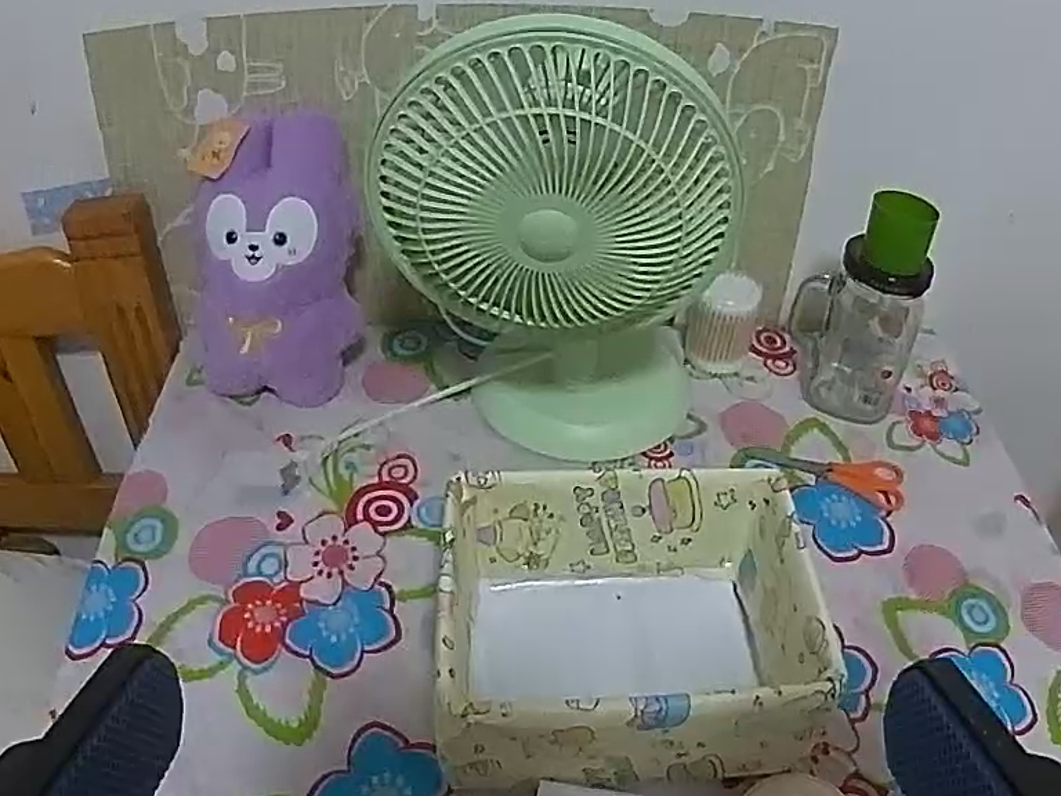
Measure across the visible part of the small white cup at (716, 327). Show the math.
Real size ≈ 9.1 cm
Edges: (698, 372), (740, 274)
Apparent size = √((740 - 698)² + (372 - 274)²) = 107 px
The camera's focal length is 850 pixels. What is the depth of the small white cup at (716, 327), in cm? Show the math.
Distance from the camera = focal length × real size / apparent size = 850 × 9.1 / 107 = 72.3 cm
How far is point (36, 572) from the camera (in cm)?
59.8
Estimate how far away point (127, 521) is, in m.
0.566
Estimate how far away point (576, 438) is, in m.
0.633
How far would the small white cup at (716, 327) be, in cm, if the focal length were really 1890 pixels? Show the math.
Distance from the camera = focal length × real size / apparent size = 1890 × 9.1 / 107 = 160.7 cm
